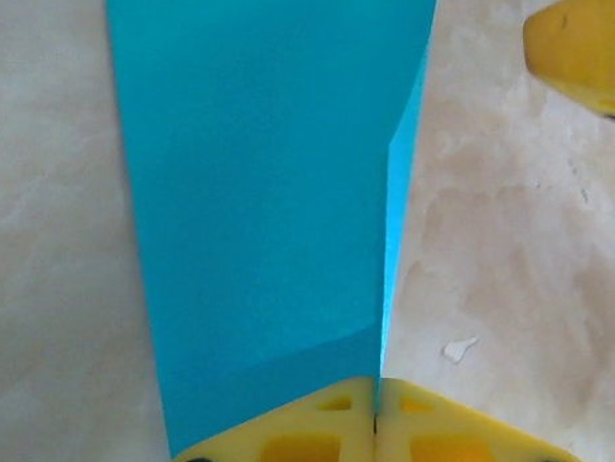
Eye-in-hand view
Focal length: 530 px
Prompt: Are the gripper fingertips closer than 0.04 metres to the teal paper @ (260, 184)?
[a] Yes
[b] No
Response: [b] No

